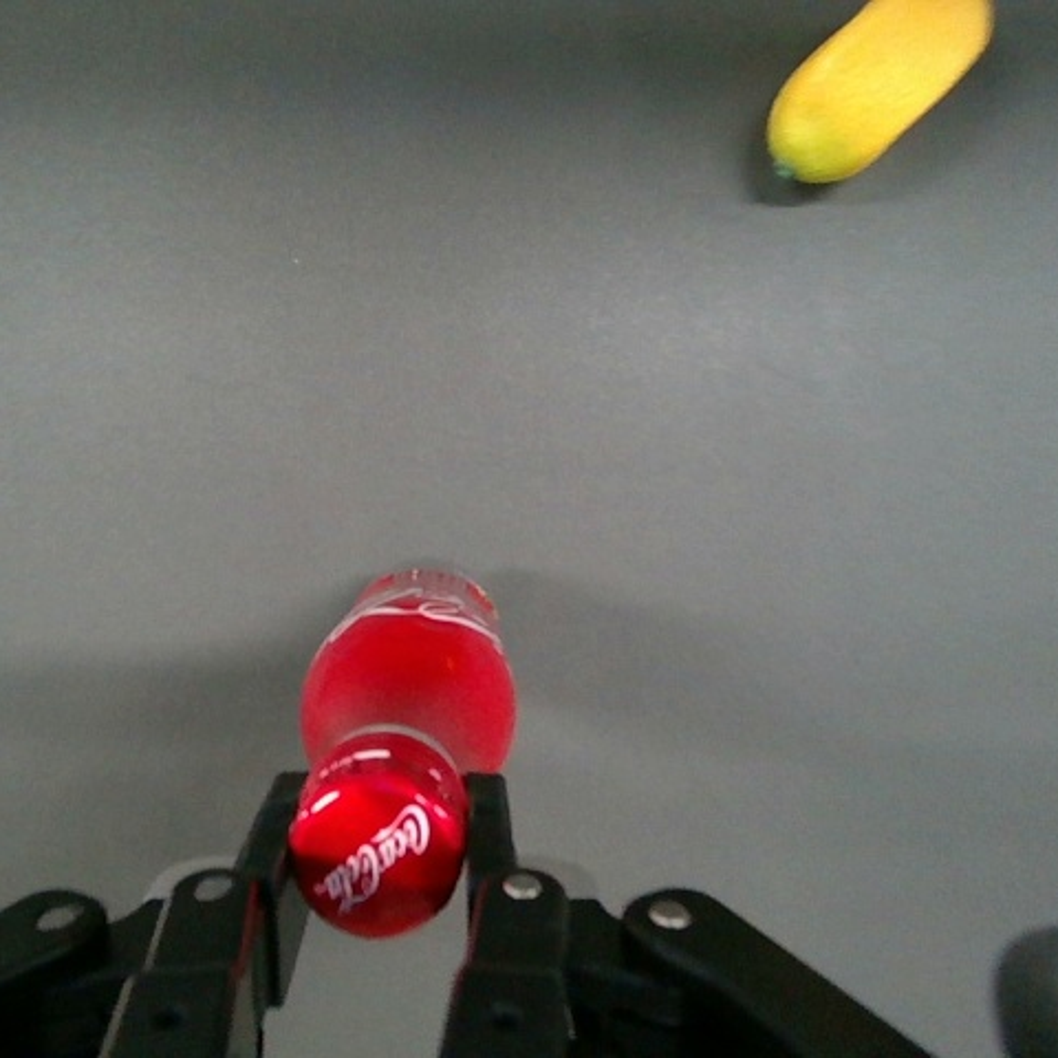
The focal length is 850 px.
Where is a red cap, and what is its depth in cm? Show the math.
Pixel: (384, 805)
Edges: (352, 930), (410, 734)
Apparent size = √((410 − 352)² + (930 − 734)²) = 204 px
True size ≈ 3.0 cm
Depth = focal length × true size ÷ apparent size = 850 × 3.0 ÷ 204 = 12.5 cm
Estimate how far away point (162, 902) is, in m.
0.109
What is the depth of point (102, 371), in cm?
35.5
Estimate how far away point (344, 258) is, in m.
0.349
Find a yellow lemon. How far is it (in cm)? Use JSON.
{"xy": [902, 54], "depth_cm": 29.0}
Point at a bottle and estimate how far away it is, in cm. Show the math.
Pixel: (408, 684)
Edges: (304, 743), (504, 762)
Apparent size = √((504 − 304)² + (762 − 743)²) = 201 px
True size ≈ 4.4 cm
Depth = focal length × true size ÷ apparent size = 850 × 4.4 ÷ 201 = 18.6 cm
